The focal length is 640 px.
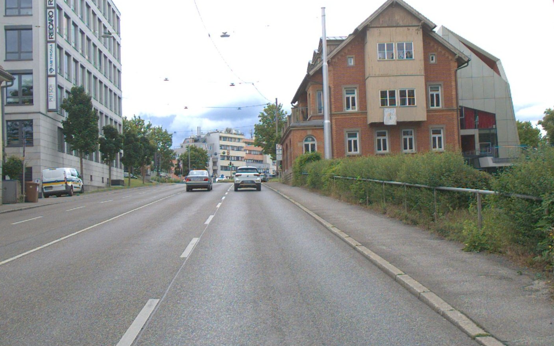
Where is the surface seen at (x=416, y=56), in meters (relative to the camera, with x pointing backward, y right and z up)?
(-49.99, 10.90, 8.66)

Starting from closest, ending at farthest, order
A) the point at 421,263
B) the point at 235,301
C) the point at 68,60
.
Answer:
1. the point at 235,301
2. the point at 421,263
3. the point at 68,60

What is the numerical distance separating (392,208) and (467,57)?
36803 mm

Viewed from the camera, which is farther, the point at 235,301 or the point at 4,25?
the point at 4,25

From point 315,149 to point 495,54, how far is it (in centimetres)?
2289

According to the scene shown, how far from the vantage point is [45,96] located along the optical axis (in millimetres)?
51196

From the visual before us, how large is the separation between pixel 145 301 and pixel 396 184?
11621 mm

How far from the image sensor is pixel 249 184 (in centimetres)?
4081

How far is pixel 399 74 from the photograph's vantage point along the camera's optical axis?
4988 cm

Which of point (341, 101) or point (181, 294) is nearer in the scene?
point (181, 294)

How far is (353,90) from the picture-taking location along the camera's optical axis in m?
51.3

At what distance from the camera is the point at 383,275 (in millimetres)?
8936

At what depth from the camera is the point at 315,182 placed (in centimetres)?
3594

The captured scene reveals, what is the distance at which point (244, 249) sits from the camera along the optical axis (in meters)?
11.8

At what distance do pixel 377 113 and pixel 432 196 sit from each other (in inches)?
1412

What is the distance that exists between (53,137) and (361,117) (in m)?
25.6

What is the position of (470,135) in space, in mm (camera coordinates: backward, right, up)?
(-61636, 18532, 3448)

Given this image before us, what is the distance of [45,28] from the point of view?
5144cm

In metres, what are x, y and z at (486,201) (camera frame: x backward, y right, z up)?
(-11.15, 3.62, -0.47)

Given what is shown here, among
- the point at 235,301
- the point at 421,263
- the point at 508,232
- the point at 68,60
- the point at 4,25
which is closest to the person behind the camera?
the point at 235,301

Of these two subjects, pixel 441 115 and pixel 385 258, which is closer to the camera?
pixel 385 258

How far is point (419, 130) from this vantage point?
51.1 metres

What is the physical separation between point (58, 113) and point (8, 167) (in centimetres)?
2275
